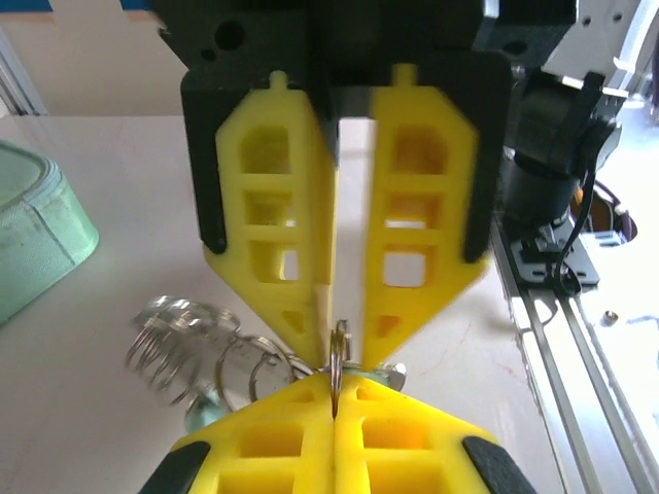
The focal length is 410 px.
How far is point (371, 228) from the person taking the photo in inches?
3.24

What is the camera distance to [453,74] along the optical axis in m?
0.072

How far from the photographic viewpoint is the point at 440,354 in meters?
0.310

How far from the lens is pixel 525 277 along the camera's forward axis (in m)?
0.352

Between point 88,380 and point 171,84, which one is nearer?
point 88,380

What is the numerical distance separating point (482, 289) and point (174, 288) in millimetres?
276

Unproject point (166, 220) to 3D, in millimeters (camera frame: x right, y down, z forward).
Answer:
(-178, -28, 438)

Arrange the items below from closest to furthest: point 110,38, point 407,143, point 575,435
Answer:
point 407,143
point 575,435
point 110,38

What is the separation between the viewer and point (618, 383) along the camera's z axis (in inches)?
11.30

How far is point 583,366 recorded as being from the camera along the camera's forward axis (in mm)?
298

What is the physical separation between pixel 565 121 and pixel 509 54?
0.811 ft

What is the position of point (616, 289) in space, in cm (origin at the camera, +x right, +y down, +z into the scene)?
(24.8, 3.8, 34.7)

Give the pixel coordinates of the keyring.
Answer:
(338,356)

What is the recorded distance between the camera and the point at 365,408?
0.075 meters

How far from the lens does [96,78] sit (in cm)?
68.1

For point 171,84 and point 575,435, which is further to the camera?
point 171,84

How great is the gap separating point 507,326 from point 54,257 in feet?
1.312

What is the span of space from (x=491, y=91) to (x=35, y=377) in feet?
1.219
